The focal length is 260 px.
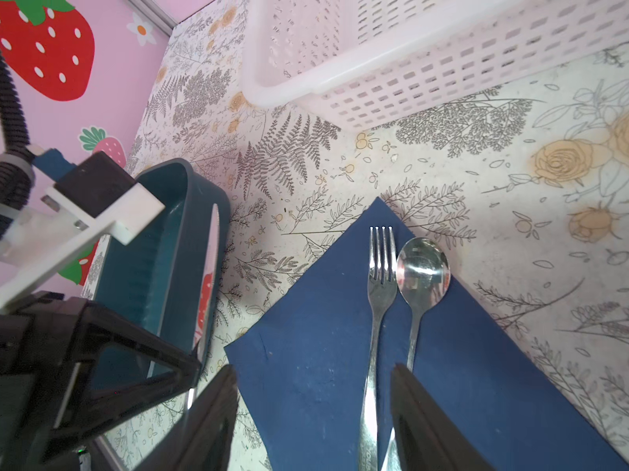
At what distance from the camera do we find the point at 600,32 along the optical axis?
142 millimetres

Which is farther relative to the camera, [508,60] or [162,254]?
[162,254]

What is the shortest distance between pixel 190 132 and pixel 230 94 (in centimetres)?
9.8

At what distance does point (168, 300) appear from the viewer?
237 millimetres

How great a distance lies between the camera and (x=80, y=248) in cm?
14.3

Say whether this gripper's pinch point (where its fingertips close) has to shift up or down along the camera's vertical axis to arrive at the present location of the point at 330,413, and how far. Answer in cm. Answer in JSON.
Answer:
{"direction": "down", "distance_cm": 7.6}

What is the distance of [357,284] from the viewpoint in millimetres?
213

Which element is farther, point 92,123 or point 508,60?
point 92,123

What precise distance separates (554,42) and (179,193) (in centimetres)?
39.4

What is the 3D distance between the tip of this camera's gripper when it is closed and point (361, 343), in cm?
11.4

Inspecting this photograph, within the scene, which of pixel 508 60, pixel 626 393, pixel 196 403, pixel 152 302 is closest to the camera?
pixel 196 403

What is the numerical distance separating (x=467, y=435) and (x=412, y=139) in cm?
19.4

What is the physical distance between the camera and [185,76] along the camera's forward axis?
0.502m

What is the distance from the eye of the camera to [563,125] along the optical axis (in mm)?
166

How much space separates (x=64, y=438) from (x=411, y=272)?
206 mm

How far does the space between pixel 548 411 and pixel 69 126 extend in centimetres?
78.4

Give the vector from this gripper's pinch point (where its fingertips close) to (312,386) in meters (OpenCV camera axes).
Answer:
(0.000, 0.064, 0.116)

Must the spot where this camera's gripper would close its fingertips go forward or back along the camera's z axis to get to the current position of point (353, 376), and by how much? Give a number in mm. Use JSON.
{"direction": "forward", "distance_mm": 102}

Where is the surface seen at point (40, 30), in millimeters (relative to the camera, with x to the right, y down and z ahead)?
(-511, -358, 483)

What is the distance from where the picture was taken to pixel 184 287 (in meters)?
0.252

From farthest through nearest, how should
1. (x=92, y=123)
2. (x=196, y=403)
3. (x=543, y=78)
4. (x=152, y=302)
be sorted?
(x=92, y=123)
(x=152, y=302)
(x=543, y=78)
(x=196, y=403)

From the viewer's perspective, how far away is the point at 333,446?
193mm

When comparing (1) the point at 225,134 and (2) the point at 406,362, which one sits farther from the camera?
(1) the point at 225,134

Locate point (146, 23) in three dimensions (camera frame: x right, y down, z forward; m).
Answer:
(-0.404, -0.477, 0.621)

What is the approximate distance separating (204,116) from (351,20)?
0.264 metres

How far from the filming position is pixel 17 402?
108mm

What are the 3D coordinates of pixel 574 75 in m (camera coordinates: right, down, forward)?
(0.168, -0.097, 0.170)
